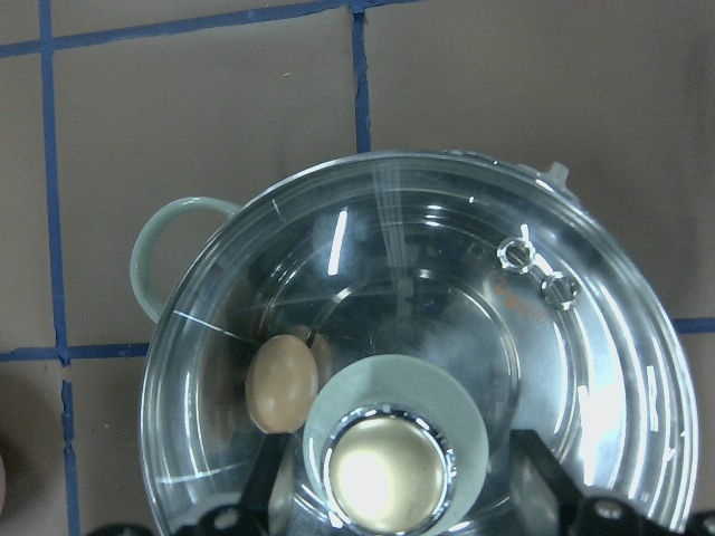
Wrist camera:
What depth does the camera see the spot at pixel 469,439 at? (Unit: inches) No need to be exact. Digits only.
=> 7
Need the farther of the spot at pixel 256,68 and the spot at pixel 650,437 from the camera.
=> spot at pixel 256,68
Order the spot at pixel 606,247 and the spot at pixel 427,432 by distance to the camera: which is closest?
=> spot at pixel 427,432
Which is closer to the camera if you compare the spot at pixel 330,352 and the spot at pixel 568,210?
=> spot at pixel 568,210
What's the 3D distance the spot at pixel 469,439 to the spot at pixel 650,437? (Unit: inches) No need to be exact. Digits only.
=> 4
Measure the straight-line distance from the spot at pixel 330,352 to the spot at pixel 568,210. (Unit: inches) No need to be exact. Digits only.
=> 7
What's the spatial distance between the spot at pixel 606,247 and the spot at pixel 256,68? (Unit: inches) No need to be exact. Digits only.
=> 11
